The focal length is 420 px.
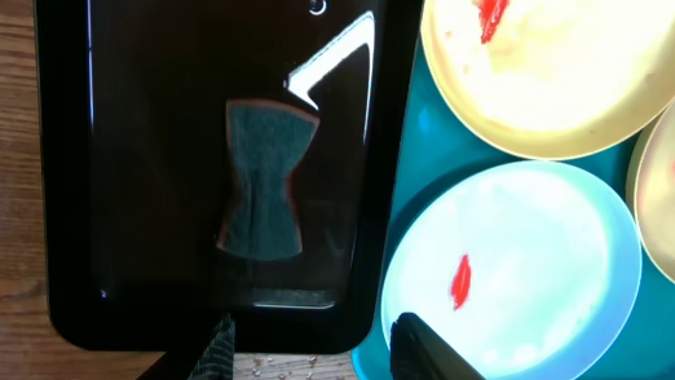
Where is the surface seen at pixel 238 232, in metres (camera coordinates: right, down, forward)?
(-0.059, 0.025, 0.247)

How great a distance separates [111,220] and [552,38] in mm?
299

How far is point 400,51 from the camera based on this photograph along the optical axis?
0.236 m

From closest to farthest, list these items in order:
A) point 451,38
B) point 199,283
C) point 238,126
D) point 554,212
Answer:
point 238,126 < point 451,38 < point 199,283 < point 554,212

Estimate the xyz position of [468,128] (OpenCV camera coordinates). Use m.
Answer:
(0.085, -0.040, 0.278)

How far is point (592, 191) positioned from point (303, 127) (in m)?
0.205

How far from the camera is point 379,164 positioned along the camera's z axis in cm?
26.1

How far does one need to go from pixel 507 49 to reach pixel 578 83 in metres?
0.055

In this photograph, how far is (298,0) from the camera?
0.788 ft

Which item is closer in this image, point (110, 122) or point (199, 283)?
point (110, 122)

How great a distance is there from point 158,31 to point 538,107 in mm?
241

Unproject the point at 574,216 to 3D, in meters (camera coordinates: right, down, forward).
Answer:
(0.166, 0.018, 0.303)

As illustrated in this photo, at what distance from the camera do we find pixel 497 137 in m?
0.273

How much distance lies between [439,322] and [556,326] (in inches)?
3.74

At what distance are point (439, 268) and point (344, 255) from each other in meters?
0.067

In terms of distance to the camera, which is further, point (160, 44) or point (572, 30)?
point (572, 30)

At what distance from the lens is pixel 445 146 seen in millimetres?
279

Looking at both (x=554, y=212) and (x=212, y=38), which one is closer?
(x=212, y=38)

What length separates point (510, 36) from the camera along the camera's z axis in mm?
263

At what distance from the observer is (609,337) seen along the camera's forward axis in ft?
1.047

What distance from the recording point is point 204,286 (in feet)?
0.910

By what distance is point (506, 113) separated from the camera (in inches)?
10.91

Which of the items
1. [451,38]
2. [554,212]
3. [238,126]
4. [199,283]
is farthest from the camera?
[554,212]
